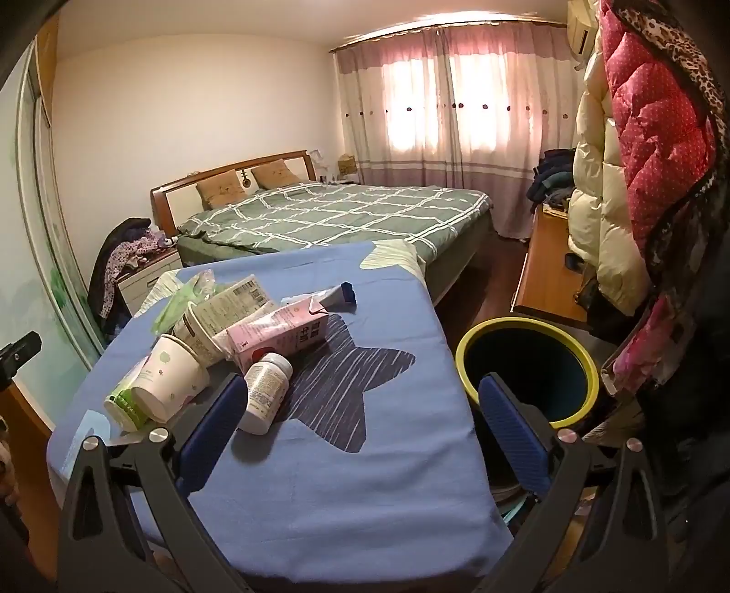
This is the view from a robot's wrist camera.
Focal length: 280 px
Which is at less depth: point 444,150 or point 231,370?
Point 231,370.
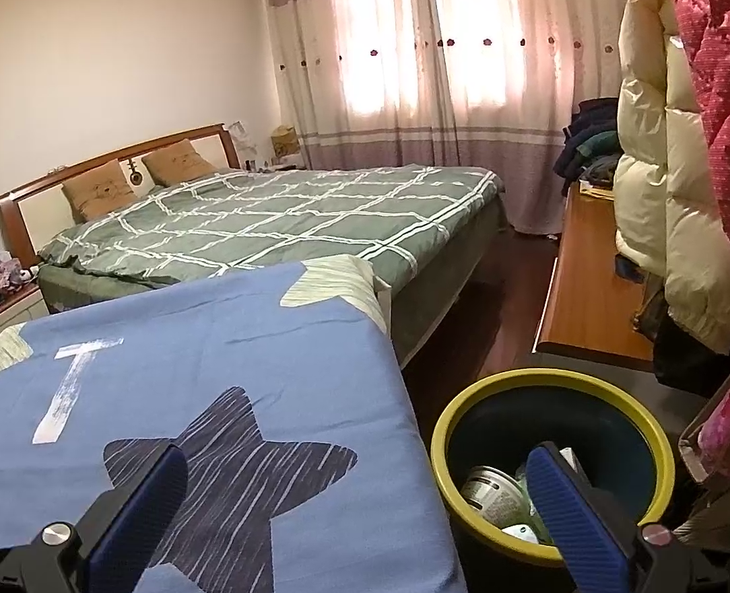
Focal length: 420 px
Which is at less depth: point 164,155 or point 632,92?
Point 632,92.
